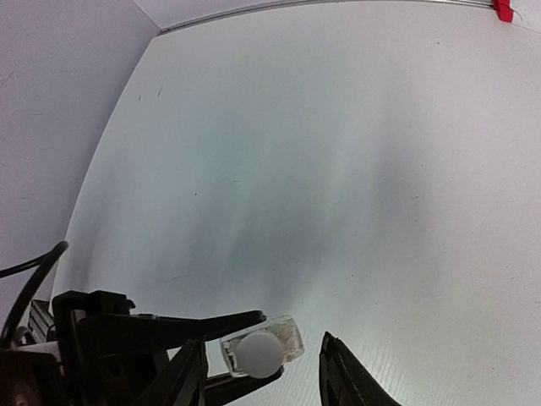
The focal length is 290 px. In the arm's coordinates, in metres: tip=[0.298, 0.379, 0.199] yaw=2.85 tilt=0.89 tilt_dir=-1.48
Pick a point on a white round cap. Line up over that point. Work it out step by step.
White round cap: pixel (258, 353)
Where the gripper would land: (298, 339)
Gap right in the image ≈ -0.011 m
Gap up in the image ≈ -0.005 m
Image right, in the arm's axes = (cos(yaw), sin(yaw)) = (cos(2.85), sin(2.85)) = (-0.958, 0.287)
Image up, in the arm's axes = (-sin(yaw), cos(yaw)) = (-0.287, -0.958)
Move = gap right × image right + gap up × image up = -0.011 × (-0.958, 0.287) + (-0.005) × (-0.287, -0.958) = (0.012, 0.002) m
Goal = tip + move = (0.298, 0.379) + (0.012, 0.002) = (0.310, 0.381) m
Distance to move = √(0.012² + 0.002²) = 0.012 m
Already lined up (within 0.02 m)? 0.012 < 0.02, so yes
